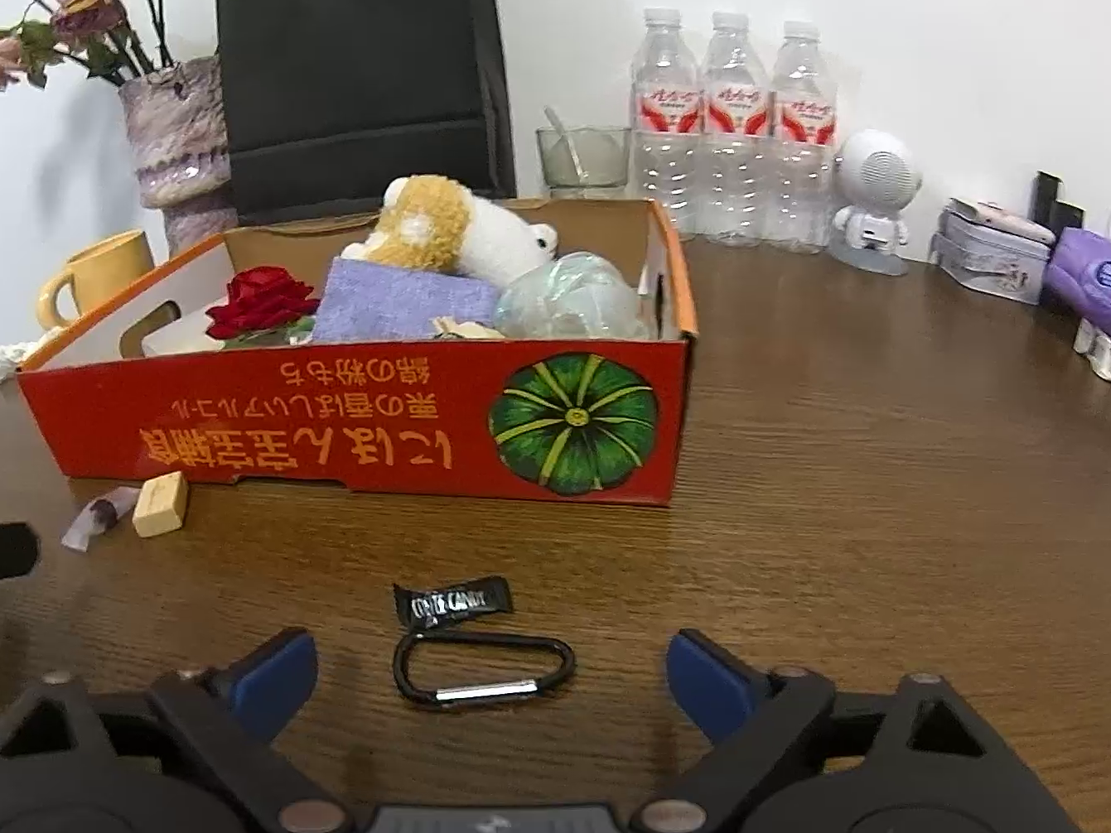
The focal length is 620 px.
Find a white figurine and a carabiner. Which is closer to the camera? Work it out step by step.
White figurine: at (877, 175), depth ≈ 41.7 cm
Carabiner: at (528, 687), depth ≈ 17.3 cm
Compare the depths: 17.3 < 41.7
Closer to the camera: carabiner
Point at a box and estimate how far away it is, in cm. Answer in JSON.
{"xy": [583, 418], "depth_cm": 21.3}
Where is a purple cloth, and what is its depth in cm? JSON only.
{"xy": [371, 302], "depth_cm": 32.7}
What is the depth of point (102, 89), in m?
0.559
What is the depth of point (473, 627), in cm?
19.8
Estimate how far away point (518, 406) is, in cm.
21.4
